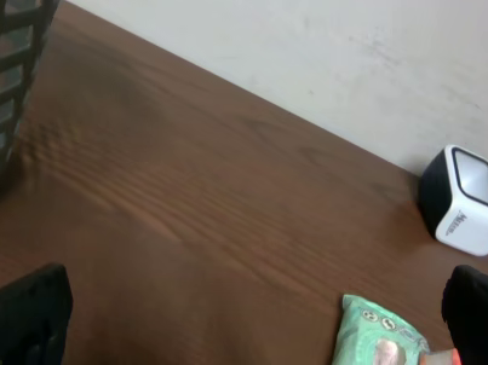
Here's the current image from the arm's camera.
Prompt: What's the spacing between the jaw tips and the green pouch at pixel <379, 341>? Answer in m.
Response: 0.236

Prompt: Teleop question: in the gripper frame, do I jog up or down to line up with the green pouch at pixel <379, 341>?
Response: down

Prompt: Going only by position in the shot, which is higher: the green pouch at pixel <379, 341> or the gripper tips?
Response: the gripper tips

